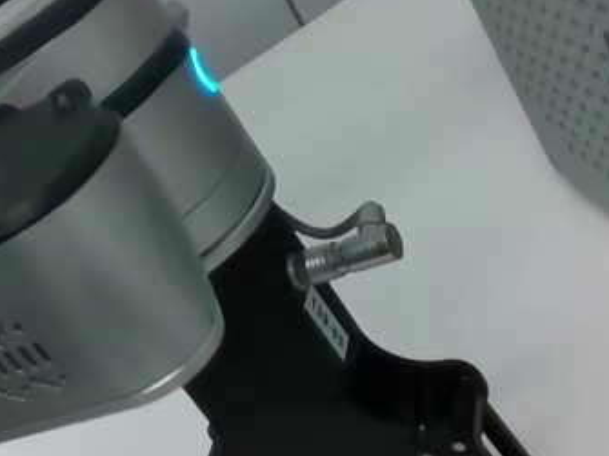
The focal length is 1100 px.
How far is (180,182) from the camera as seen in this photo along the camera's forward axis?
23.9 cm

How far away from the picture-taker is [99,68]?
0.743 feet

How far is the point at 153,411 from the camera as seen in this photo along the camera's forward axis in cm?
49.8

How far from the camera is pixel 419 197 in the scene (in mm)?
535

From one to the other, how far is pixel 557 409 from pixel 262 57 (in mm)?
441

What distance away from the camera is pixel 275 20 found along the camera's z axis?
82.8 cm

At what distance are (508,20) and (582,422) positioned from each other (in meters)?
0.146

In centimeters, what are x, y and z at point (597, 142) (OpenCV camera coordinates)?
(10.4, -3.1, 40.6)

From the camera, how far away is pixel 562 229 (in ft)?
1.526

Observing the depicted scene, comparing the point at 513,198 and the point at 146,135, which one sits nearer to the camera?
the point at 146,135

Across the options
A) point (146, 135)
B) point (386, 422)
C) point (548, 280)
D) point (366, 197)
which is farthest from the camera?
point (366, 197)

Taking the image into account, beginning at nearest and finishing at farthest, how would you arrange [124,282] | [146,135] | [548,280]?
[124,282]
[146,135]
[548,280]

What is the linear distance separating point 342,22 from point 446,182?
25.0cm

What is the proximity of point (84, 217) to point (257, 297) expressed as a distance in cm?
9.4

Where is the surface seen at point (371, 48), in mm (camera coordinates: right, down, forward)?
(42, -113, 695)

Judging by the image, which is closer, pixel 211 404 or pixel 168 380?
pixel 168 380

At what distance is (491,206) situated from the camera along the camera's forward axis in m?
0.500

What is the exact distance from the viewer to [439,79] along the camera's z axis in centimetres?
61.8

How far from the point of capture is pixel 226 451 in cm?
30.0

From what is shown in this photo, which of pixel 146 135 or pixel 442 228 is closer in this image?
pixel 146 135

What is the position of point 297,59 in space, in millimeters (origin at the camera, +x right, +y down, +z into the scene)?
(-5, -114, 741)

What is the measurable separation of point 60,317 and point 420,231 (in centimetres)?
34.5
